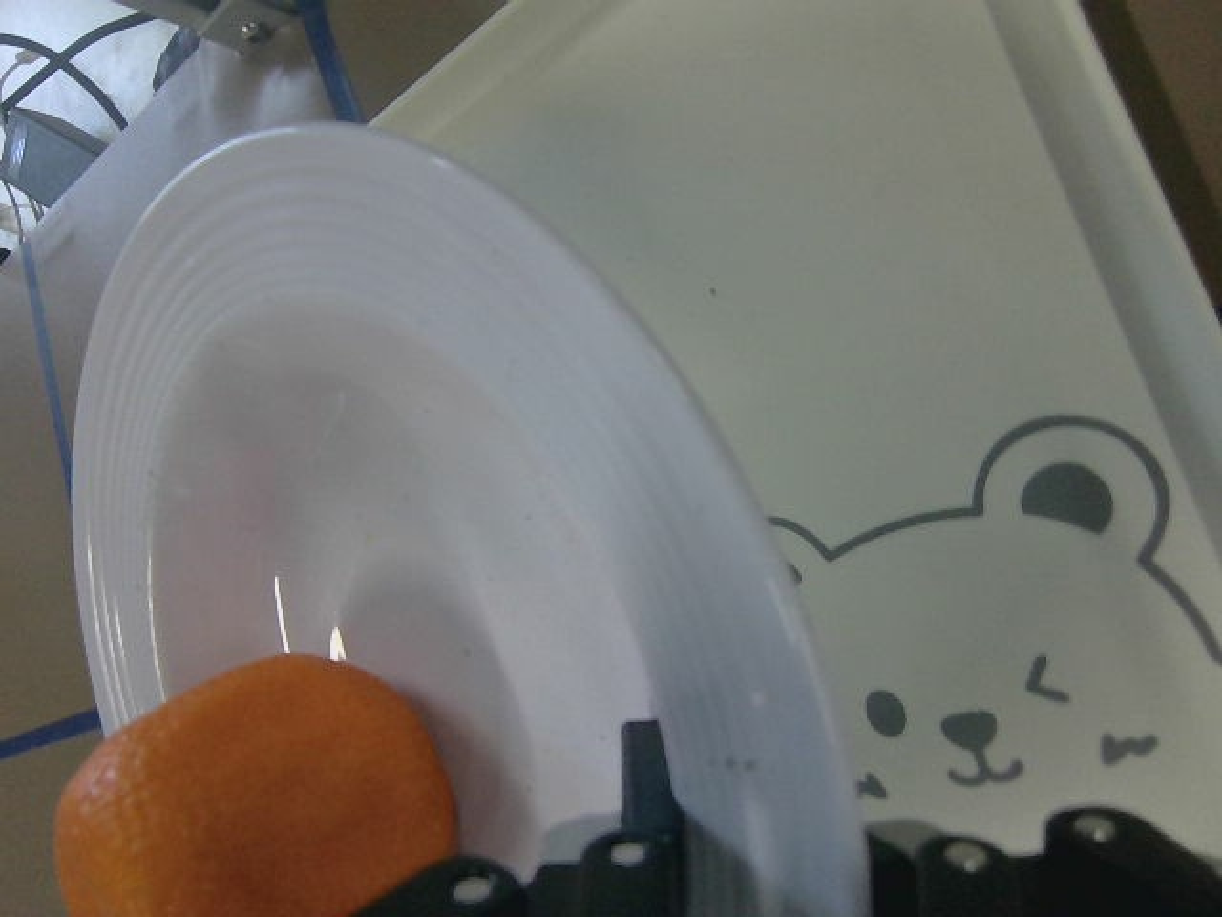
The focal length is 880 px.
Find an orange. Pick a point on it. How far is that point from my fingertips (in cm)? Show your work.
Where the fingertips would meet: at (682, 784), depth ≈ 16.0 cm
Orange: at (277, 791), depth ≈ 15.9 cm
Ahead = object depth - fingertip depth = 15.9 - 16.0 = -0.1 cm
Right of the fingertips ≈ -7.3 cm
Down from the fingertips ≈ 0.1 cm
Distance = √(ahead² + right² + down²) = √((-0.1)² + (-7.3)² + 0.1²) = 7.3 cm
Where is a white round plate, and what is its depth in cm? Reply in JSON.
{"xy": [384, 438], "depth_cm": 16.5}
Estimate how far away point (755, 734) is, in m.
0.10
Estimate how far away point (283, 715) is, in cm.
17.2
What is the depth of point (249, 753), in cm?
15.9
